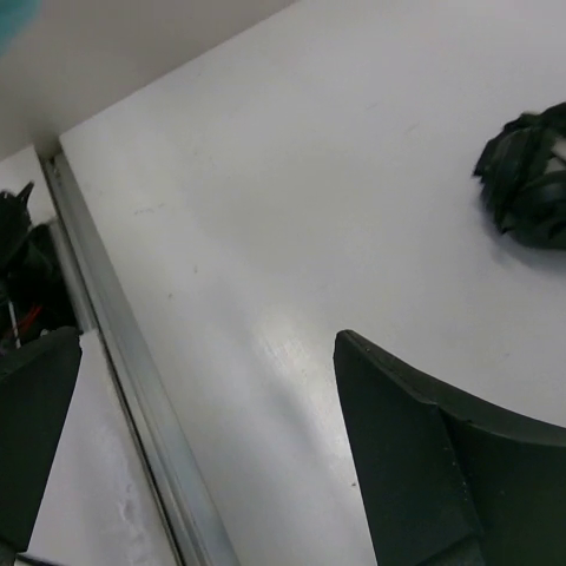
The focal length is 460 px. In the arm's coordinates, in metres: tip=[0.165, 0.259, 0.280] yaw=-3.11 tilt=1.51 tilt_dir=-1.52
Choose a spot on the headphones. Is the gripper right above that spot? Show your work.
Headphones: pixel (533, 171)
Going straight down, the gripper lands at: (314, 501)
Gap right in the picture: about 0.216 m
Gap up in the picture: about 0.226 m
Picture right, in the arm's axes = (cos(yaw), sin(yaw)) = (cos(-3.11), sin(-3.11)) = (-1.000, -0.032)
Picture up, in the arm's axes = (-sin(yaw), cos(yaw)) = (0.032, -1.000)
Move = gap right * picture right + gap up * picture up = 0.216 * (-1.000, -0.032) + 0.226 * (0.032, -1.000) = (-0.209, -0.233) m
Target = tip + move = (0.165, 0.259) + (-0.209, -0.233) = (-0.044, 0.026) m
Length of the move = sqrt((-0.209)^2 + (-0.233)^2) = 0.313 m
Lined up (within 0.02 m)? 0.313 >= 0.02, so no
